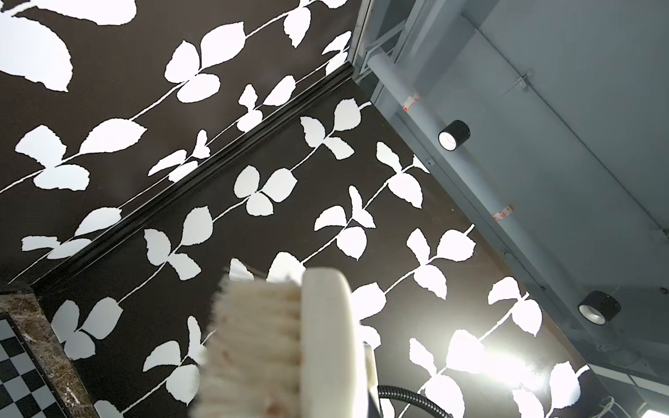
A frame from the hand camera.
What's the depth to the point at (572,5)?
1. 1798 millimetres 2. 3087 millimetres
1. 1798 millimetres
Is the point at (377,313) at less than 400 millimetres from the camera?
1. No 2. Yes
1. No
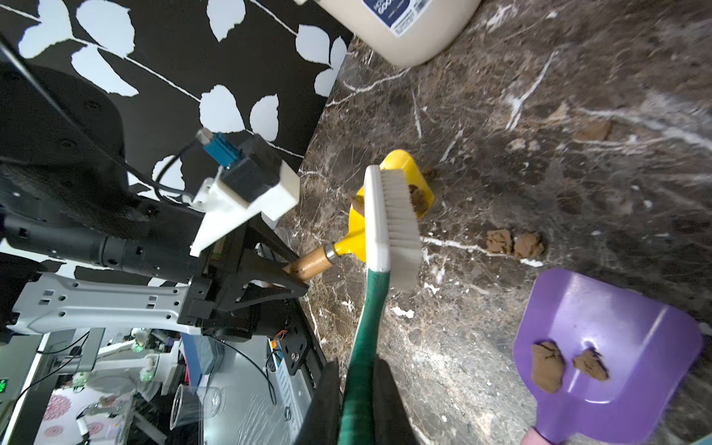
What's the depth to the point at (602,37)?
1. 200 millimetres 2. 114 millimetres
1. 200 millimetres
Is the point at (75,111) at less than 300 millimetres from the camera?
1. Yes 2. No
1. Yes
